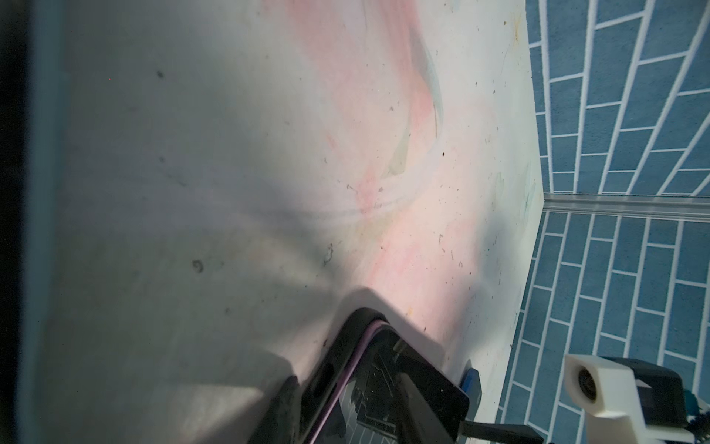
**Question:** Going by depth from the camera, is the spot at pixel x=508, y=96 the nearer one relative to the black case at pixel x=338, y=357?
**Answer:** nope

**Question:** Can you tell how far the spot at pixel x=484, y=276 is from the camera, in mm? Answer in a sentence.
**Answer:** Seen from the camera, the spot at pixel x=484, y=276 lies at a depth of 284 mm.

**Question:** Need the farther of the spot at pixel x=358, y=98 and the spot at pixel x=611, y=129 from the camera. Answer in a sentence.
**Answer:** Comparing the spot at pixel x=611, y=129 and the spot at pixel x=358, y=98, the more distant object is the spot at pixel x=611, y=129.

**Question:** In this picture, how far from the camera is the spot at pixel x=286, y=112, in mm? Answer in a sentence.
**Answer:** Relative to the camera, the spot at pixel x=286, y=112 sits at a depth of 79 mm.

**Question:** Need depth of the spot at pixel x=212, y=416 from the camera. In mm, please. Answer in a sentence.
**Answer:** Relative to the camera, the spot at pixel x=212, y=416 sits at a depth of 75 mm.

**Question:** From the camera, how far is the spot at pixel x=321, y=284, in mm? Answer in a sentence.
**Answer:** Along the camera's viewing axis, the spot at pixel x=321, y=284 is 100 mm out.

